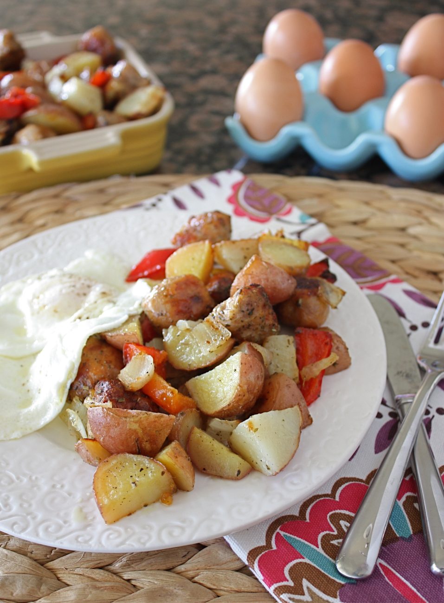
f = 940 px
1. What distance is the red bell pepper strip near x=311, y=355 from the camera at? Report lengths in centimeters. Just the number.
48.8
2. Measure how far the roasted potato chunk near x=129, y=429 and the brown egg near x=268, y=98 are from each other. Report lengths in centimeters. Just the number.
36.2
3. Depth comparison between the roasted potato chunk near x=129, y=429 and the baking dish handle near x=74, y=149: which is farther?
baking dish handle
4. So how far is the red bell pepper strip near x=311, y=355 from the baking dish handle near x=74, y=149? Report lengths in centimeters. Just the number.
27.5
